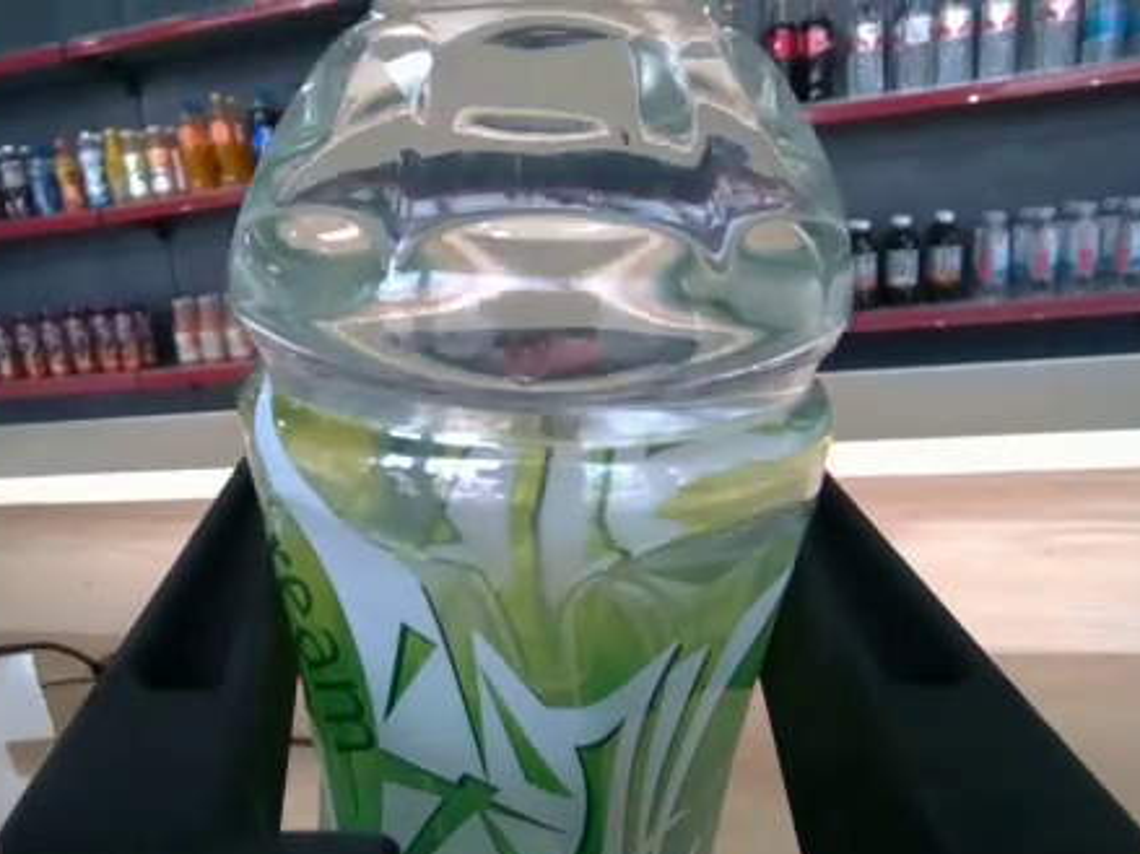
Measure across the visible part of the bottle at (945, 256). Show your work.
True span ≈ 17.0 cm
Opposite edges: (945, 211), (945, 299)
Span in pixels = 299 - 211 = 88 px
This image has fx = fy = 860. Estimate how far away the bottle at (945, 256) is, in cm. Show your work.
Distance = focal length × true span / span in pixels = 860 × 17.0 / 88 = 166.1 cm
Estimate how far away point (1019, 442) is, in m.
0.39
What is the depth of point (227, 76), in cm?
198.5
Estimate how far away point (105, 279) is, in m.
2.21
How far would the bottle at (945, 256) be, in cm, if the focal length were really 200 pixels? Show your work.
Distance = focal length × true span / span in pixels = 200 × 17.0 / 88 = 38.6 cm
